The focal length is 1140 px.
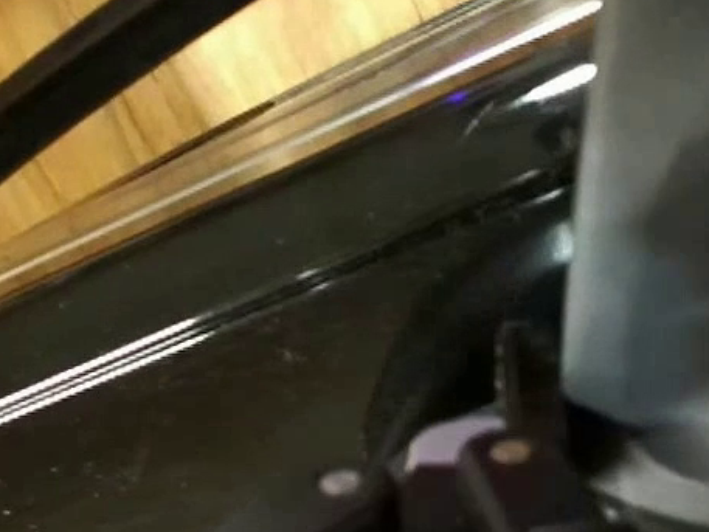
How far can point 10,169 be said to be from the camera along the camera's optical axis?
366 millimetres

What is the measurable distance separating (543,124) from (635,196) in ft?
0.29

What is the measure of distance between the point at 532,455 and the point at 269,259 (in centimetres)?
14.3

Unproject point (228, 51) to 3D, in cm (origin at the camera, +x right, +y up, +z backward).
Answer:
(-12.8, 22.2, -121.3)

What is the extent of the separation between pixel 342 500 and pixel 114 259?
0.16 meters

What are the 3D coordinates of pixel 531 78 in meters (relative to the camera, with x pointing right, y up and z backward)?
(0.037, 0.039, -0.234)

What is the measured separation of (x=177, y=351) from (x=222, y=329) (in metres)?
0.01

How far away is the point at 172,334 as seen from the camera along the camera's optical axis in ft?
0.90

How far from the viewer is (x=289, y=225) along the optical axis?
0.847 feet

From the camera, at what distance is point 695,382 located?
150 millimetres

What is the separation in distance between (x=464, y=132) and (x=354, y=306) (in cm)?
4.9

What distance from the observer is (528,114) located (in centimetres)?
23.5

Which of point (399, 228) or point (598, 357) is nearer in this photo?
point (598, 357)

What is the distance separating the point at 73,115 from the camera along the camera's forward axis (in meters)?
0.35

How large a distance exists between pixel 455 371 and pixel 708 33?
12.3 cm

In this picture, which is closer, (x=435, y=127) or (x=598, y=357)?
(x=598, y=357)

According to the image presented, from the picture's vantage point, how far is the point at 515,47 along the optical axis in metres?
0.24

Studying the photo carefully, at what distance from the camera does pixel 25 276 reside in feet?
0.95

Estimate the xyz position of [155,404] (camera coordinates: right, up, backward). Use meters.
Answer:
(-0.048, -0.034, -0.285)

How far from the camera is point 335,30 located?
3.852 ft
